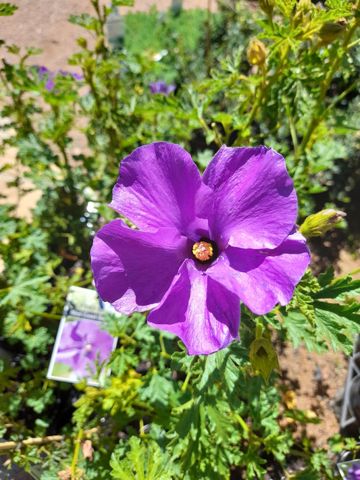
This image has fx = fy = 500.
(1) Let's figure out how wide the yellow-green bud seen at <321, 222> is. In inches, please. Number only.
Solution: 0.4
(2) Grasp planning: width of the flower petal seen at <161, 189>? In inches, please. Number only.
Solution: 1.9
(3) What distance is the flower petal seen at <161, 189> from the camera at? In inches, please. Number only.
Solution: 9.7
